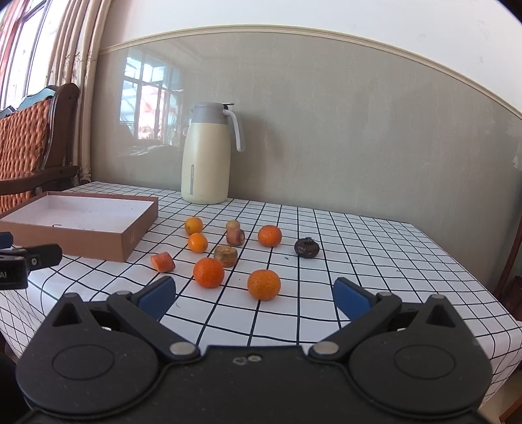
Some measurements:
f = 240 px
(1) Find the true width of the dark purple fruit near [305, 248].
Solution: About 4.3 cm, judging by the image.
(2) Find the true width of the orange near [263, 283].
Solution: About 3.9 cm, judging by the image.
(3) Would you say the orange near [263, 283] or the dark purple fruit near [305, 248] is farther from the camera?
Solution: The dark purple fruit is the farther one.
